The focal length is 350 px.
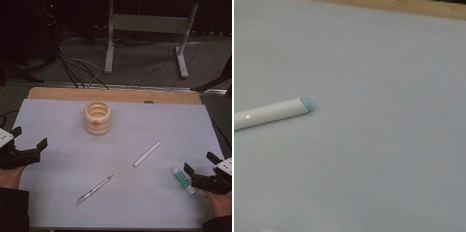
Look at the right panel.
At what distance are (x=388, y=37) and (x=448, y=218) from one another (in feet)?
0.683

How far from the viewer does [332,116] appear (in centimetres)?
26.5

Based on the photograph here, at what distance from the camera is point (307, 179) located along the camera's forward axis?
0.718 feet

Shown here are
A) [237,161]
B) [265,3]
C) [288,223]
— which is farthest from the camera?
[265,3]

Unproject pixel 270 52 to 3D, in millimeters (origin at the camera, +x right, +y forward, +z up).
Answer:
(-78, 336, 62)

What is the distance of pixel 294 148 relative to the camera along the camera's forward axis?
0.782ft

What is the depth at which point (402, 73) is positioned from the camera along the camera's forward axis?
311 millimetres

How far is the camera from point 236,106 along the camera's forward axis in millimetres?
271

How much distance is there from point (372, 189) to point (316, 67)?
0.142 metres

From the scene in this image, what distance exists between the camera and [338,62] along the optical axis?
12.73 inches

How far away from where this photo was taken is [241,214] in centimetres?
19.7

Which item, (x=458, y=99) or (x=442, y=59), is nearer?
(x=458, y=99)

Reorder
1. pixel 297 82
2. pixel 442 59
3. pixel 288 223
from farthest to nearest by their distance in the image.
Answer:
pixel 442 59 > pixel 297 82 > pixel 288 223

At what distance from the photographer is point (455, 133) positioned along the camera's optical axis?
255 mm

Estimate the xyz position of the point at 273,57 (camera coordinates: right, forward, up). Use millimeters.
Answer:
(-73, 329, 56)

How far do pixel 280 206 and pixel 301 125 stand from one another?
0.070 metres

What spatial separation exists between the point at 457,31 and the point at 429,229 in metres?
0.240

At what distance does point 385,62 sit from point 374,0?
0.199 metres

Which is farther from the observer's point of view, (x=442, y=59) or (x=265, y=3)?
(x=265, y=3)

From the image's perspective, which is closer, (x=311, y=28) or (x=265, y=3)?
(x=311, y=28)

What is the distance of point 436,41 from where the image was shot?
1.174 feet

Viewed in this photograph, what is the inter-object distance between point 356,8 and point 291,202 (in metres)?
0.281

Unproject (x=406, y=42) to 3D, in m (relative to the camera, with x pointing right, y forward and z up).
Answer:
(0.055, 0.353, 0.072)
